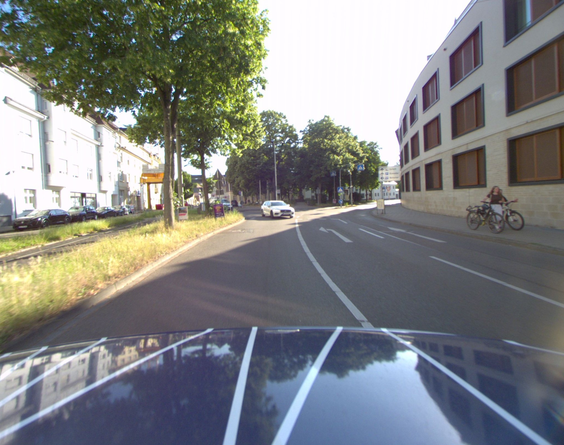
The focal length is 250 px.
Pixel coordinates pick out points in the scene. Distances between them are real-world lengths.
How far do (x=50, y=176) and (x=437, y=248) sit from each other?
32.1 m

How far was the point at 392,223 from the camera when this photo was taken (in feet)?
54.4

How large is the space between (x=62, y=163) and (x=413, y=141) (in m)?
35.7

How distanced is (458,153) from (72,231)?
22089 millimetres

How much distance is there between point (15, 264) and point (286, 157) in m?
37.9

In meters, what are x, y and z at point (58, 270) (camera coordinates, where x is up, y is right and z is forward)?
(-1.11, -5.10, 5.27)

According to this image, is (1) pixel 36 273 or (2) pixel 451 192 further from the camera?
(2) pixel 451 192

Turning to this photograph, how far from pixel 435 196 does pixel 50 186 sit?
35.0 m

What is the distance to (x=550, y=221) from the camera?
10.3 m

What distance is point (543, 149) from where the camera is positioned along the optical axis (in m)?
10.4

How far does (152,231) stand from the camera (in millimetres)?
10632

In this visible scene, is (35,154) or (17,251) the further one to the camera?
(35,154)

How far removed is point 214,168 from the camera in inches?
816

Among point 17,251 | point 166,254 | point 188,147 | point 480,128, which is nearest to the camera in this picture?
point 166,254

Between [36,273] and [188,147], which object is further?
[188,147]

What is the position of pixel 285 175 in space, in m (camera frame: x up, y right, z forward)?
(8.32, 0.35, 43.90)

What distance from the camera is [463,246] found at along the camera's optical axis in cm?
902

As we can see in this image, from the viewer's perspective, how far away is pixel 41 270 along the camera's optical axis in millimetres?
5355

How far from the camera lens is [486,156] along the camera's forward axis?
13039 millimetres

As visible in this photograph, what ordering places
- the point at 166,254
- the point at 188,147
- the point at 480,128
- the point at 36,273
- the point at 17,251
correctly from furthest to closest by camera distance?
the point at 188,147 > the point at 480,128 > the point at 17,251 > the point at 166,254 > the point at 36,273

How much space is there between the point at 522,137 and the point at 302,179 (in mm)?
38333

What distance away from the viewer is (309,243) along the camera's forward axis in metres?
9.68

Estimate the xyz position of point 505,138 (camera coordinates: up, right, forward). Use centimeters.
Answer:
(372, 963, 1189)
